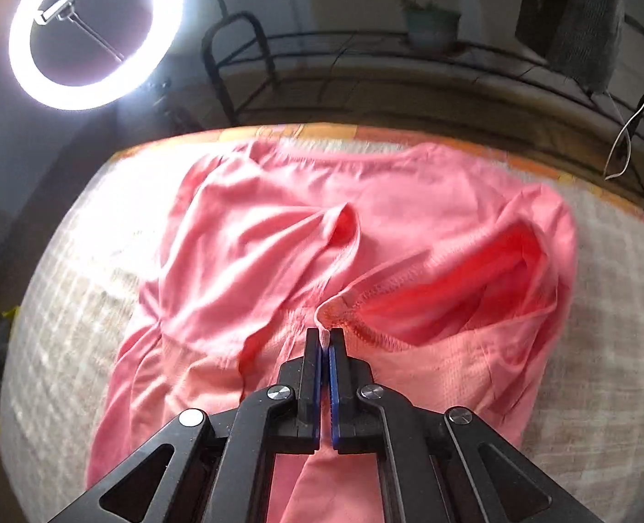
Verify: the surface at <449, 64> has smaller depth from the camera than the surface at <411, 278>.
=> no
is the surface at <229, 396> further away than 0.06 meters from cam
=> yes
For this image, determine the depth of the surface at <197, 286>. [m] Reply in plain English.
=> It's about 0.172 meters away.
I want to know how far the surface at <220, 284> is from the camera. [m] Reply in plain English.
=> Roughly 0.168 meters.
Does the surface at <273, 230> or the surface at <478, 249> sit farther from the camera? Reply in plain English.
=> The surface at <273, 230> is farther.
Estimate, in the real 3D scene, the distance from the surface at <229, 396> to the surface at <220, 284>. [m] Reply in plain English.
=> I'd say 0.070 meters.
